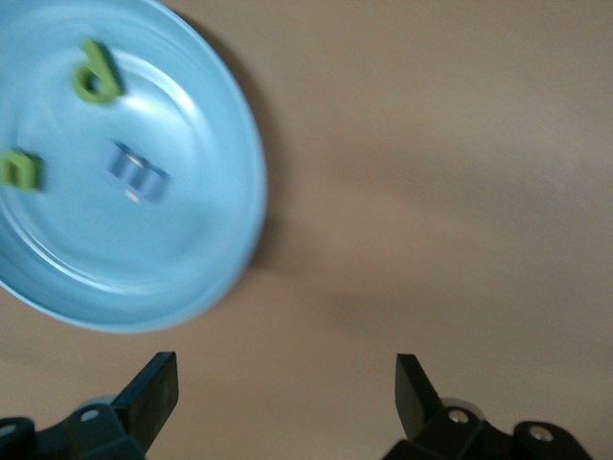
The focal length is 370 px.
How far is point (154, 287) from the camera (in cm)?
24.4
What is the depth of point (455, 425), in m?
0.101
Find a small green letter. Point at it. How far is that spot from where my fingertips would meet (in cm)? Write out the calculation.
Where the fingertips would meet: pixel (286, 374), depth ≈ 16.4 cm
Small green letter: pixel (97, 83), depth ≈ 21.5 cm
Ahead = object depth - fingertip depth = 21.5 - 16.4 = 5.1 cm
Right of the fingertips ≈ -11.4 cm
Down from the fingertips ≈ -15.0 cm
Total distance = √(ahead² + right² + down²) = √(5.1² + (-11.4)² + (-15.0)²) = 19.5 cm
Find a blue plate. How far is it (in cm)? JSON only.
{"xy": [107, 253], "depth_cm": 24.6}
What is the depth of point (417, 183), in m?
0.226
